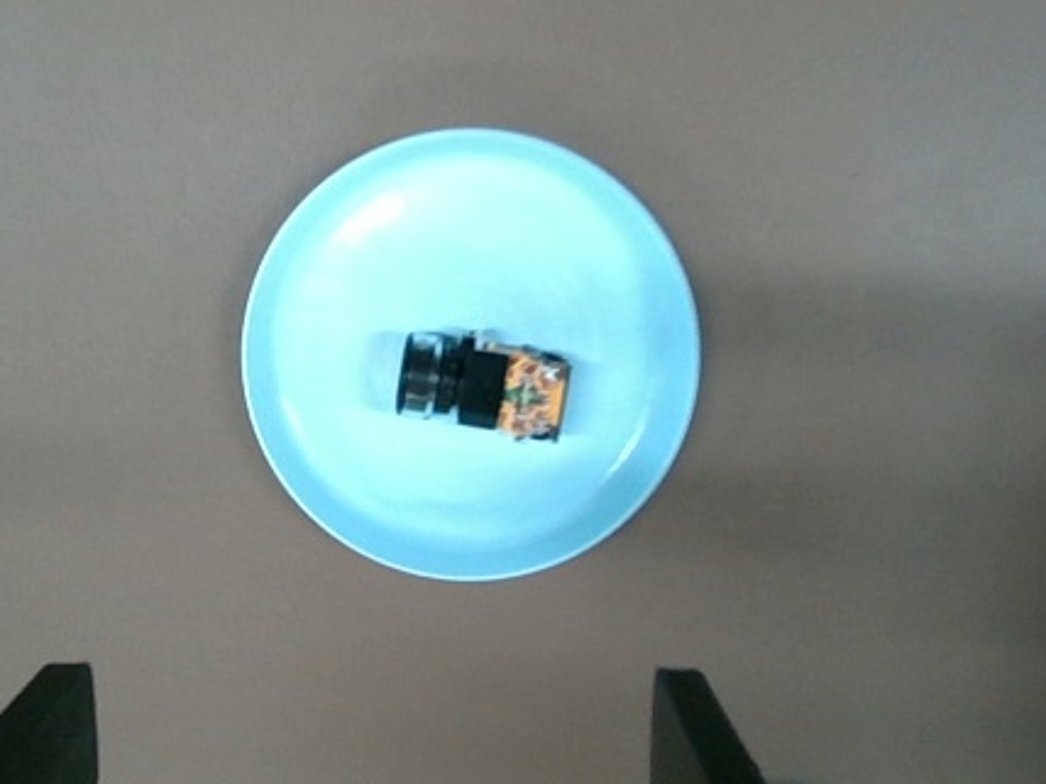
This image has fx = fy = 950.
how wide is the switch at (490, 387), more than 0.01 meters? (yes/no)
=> yes
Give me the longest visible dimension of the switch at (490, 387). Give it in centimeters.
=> 6.5 centimeters
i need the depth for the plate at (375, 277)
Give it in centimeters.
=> 39.3 centimeters
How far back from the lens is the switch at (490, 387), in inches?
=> 14.8 inches
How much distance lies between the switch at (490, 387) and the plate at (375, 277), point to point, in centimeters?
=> 6.7 centimeters
